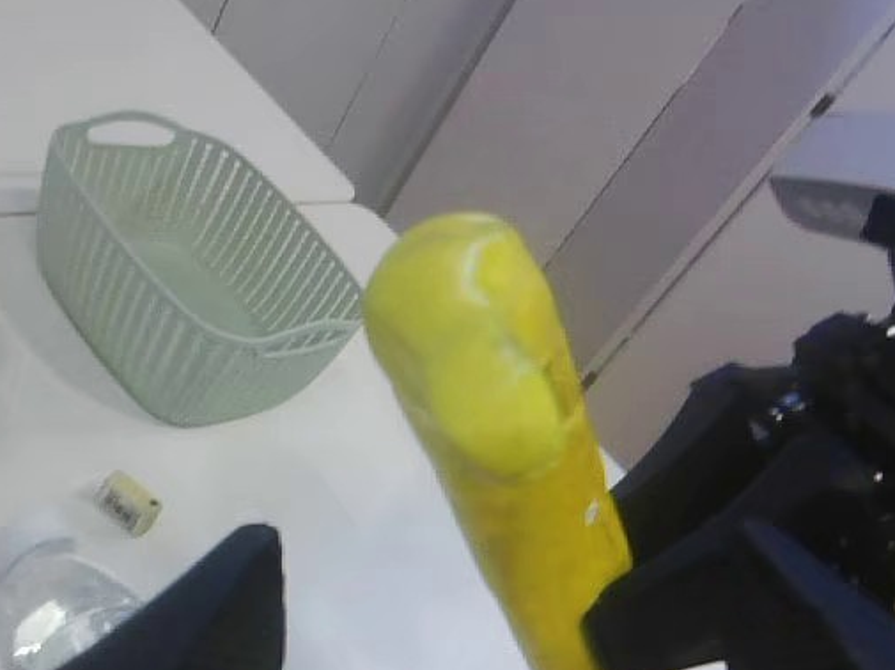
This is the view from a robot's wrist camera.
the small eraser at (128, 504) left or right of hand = Left
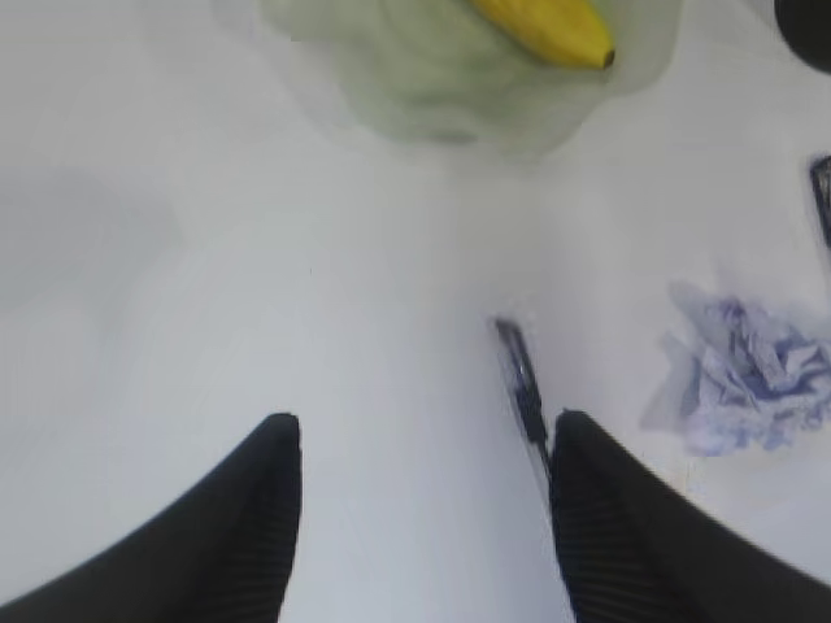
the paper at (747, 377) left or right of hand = Right
